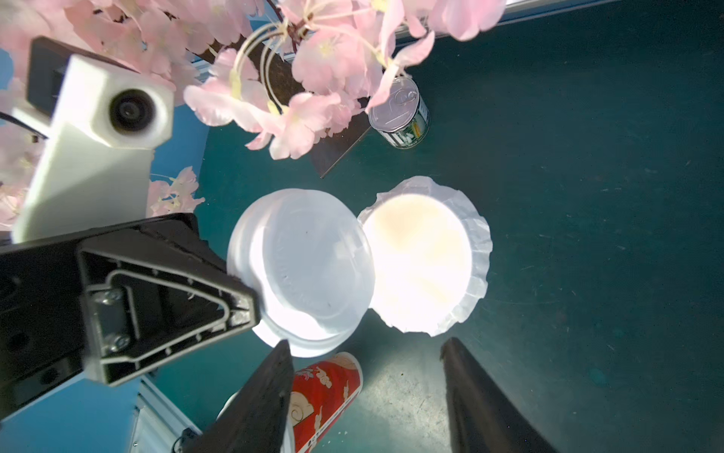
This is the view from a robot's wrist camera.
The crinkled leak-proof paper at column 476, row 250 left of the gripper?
nope
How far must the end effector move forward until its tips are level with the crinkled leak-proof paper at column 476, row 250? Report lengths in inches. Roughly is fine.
Close to 3 inches.
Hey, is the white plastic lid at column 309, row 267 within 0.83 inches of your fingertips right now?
nope
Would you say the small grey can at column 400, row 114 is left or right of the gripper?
Easy: right.
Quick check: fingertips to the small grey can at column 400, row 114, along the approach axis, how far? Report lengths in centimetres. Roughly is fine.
Around 31 centimetres to go.
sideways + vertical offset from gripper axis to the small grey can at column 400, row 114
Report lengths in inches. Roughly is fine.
The gripper should go 2 inches to the right and 2 inches up.
